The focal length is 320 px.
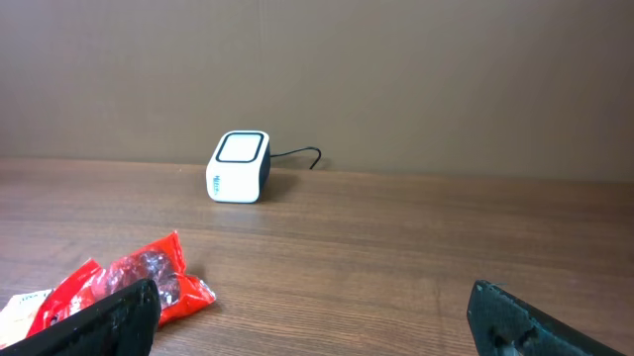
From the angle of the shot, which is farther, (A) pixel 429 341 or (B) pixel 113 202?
(B) pixel 113 202

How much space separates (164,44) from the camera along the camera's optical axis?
599mm

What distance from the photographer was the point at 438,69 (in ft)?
1.756

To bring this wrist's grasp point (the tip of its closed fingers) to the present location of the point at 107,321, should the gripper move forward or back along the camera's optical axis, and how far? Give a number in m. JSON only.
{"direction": "back", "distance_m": 0.023}

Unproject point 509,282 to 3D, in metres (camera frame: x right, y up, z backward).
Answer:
(0.216, -0.117, -0.352)

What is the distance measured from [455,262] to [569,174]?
0.359m

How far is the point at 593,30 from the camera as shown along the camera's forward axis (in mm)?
476

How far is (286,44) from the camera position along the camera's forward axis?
0.561 meters

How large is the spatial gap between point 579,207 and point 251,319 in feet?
1.672

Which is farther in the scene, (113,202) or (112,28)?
(112,28)

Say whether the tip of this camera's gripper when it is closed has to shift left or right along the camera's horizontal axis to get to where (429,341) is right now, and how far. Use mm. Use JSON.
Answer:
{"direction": "right", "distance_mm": 105}

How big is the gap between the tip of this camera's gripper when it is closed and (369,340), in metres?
0.234

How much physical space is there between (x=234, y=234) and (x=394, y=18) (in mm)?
419

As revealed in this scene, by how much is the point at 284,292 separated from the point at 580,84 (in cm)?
55.5

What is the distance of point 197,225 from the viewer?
1.552ft

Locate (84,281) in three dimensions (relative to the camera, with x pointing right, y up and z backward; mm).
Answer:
(-221, -101, -306)

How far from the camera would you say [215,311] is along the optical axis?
1.074ft

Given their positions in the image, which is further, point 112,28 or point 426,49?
point 112,28

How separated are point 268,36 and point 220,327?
467 mm

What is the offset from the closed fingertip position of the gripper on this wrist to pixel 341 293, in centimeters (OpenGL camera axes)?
(2.9, -9.1, -25.1)

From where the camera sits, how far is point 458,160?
59.4 centimetres

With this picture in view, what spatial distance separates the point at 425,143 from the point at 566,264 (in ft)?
0.944

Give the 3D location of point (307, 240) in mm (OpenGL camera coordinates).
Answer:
(-9, -86, -433)

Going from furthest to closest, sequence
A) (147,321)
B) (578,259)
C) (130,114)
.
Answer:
(130,114), (578,259), (147,321)

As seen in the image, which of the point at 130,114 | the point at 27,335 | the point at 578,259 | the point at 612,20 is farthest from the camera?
the point at 130,114

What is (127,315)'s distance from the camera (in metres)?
0.079

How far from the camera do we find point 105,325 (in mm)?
71
